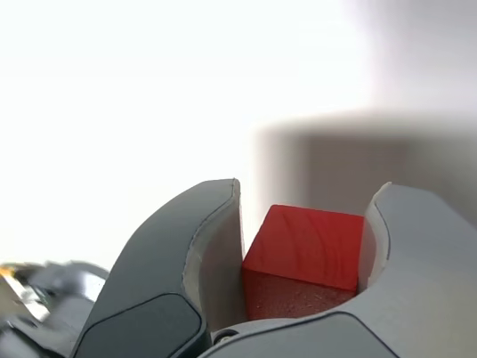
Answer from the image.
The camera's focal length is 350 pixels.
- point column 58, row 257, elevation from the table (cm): 0.0
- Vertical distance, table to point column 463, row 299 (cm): 12.4
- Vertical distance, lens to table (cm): 17.4
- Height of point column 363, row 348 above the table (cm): 13.9
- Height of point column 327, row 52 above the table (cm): 0.0
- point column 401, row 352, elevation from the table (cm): 13.8
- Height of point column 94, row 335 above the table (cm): 14.8
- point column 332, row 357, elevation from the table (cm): 14.2
